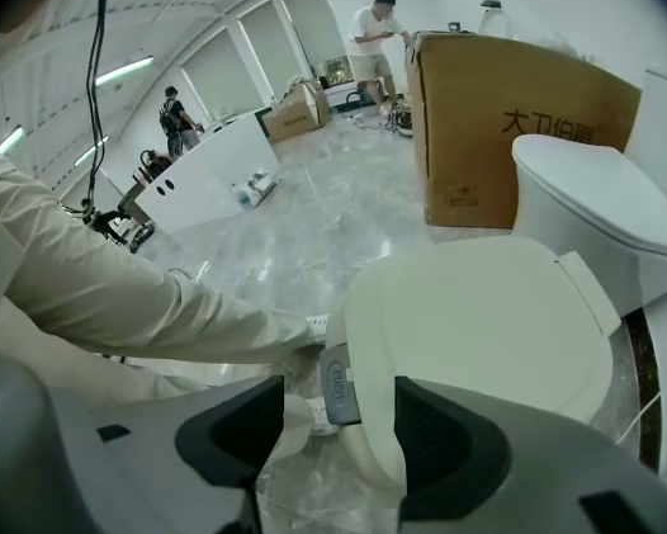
From the camera's point of view, is pixel [355, 272] or the push latch at [337, 390] farther away? Pixel [355, 272] is farther.
How far from pixel [232, 244] is the push latch at [337, 390]? 116.4 centimeters
Distance of pixel [487, 176] from the lens? 48.7 centimeters from the camera.
